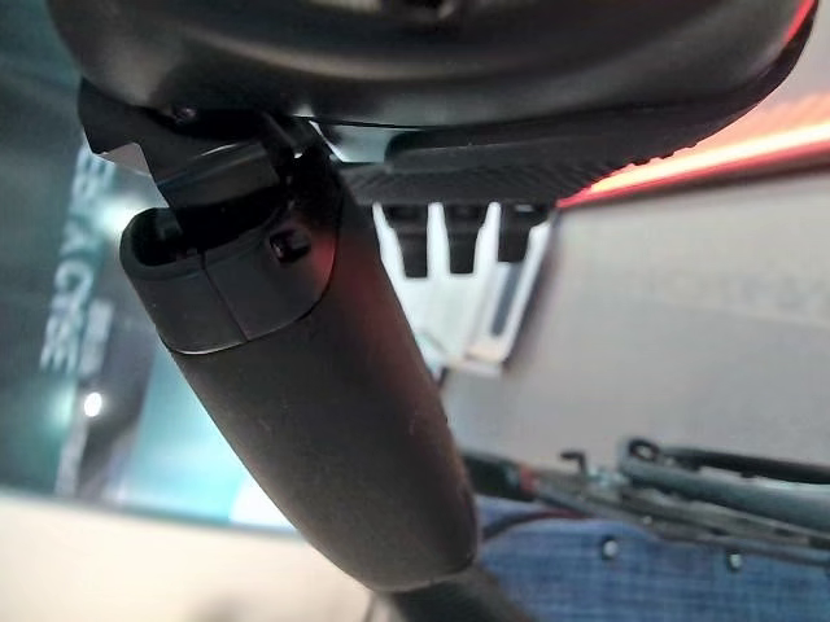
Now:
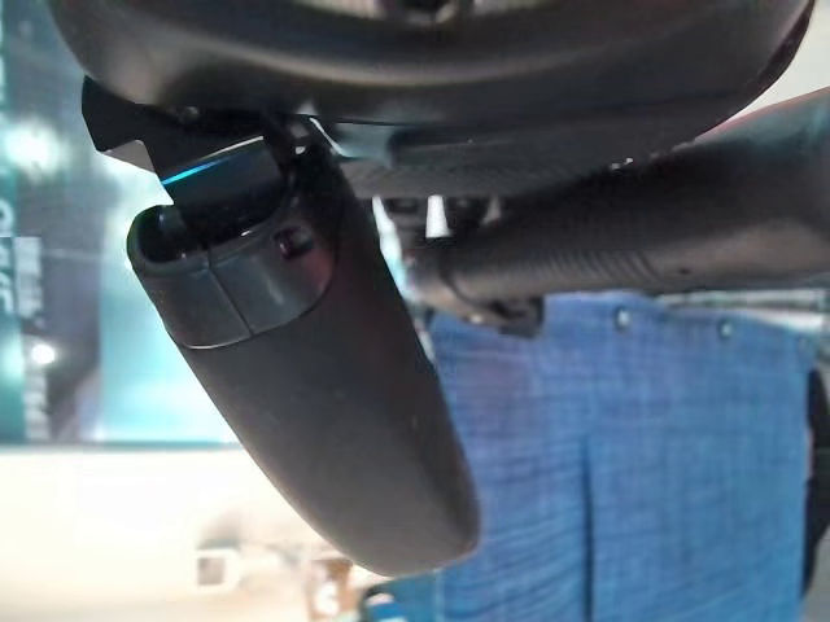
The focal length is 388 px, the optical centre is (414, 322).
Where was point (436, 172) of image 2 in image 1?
on the gripper
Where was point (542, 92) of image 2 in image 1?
on the gripper
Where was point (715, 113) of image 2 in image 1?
on the gripper
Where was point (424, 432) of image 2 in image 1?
on the gripper
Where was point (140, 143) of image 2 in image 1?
on the gripper
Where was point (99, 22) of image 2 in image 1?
on the gripper
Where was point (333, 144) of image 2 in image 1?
on the gripper
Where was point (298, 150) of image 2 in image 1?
on the gripper
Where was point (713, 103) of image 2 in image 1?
on the gripper
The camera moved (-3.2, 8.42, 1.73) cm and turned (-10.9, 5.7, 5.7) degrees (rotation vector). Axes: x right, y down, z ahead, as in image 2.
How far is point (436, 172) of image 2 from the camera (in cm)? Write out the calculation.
In image 1: it moves with the camera, so can't triangulate
Depth ≈ 7.2 cm
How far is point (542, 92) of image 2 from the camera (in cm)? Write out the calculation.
In image 1: it moves with the camera, so can't triangulate
Depth ≈ 4.9 cm
